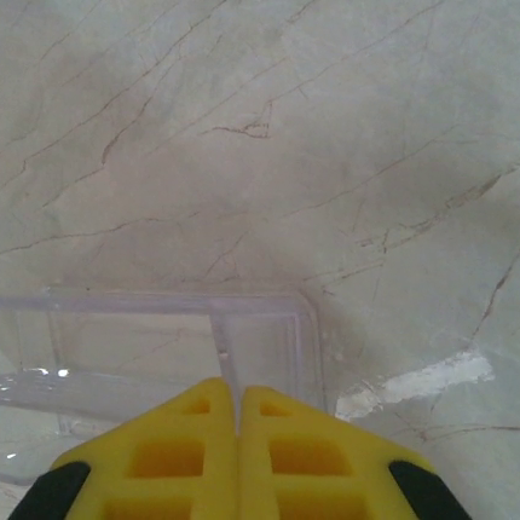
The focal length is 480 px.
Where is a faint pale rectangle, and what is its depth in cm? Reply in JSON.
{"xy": [468, 365], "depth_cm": 12.9}
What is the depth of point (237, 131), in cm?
14.0
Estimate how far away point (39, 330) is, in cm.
18.6
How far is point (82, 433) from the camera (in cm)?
19.0
